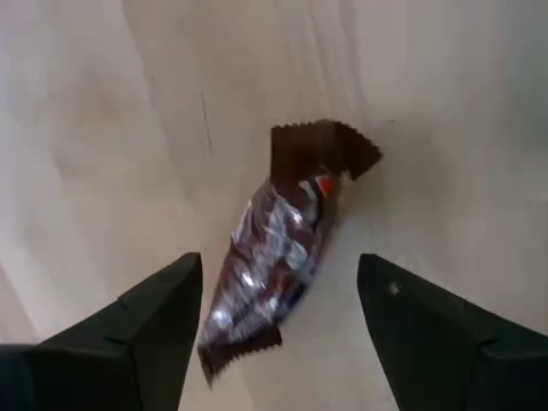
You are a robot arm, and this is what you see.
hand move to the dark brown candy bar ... left 0.2 cm, up 0.1 cm, forward 0.8 cm
